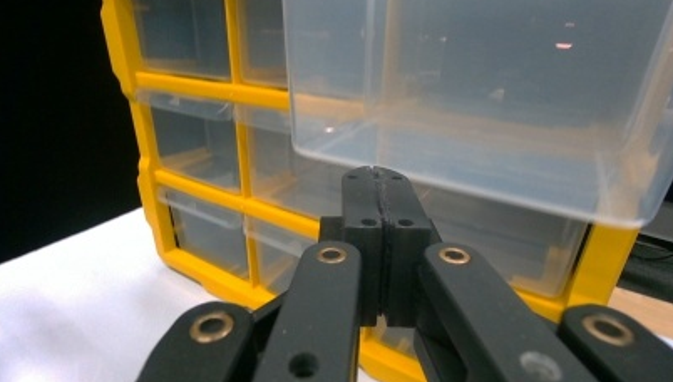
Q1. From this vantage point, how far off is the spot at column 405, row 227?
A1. ~3.3 in

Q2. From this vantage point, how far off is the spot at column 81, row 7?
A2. ~37.1 in

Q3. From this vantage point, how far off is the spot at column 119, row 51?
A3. ~12.6 in

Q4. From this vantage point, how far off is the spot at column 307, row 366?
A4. ~2.0 in

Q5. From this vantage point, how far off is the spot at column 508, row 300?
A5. ~2.4 in

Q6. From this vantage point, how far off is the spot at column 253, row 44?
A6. ~10.1 in

